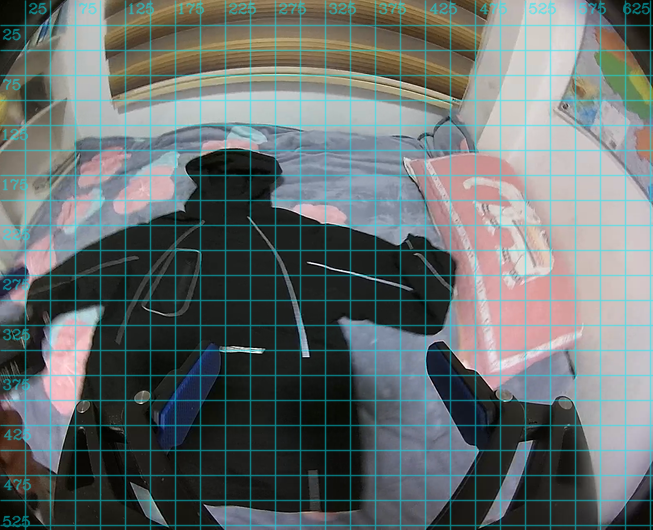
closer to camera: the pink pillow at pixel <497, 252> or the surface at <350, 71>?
The pink pillow at pixel <497, 252>, it seems.

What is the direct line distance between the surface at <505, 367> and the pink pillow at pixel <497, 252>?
I'd say 26.3 centimetres.

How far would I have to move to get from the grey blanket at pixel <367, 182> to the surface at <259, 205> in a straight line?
The distance is about 32.9 centimetres.

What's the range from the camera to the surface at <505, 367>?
Somewhere near 38.1 centimetres.

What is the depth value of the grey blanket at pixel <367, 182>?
About 70.2 centimetres from the camera.

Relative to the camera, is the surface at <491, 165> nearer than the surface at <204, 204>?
no

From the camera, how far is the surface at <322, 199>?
Its depth is about 63.7 centimetres.

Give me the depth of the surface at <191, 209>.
Approximately 52.8 centimetres.

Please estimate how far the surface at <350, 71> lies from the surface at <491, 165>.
~54.6 centimetres

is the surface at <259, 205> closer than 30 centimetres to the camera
no

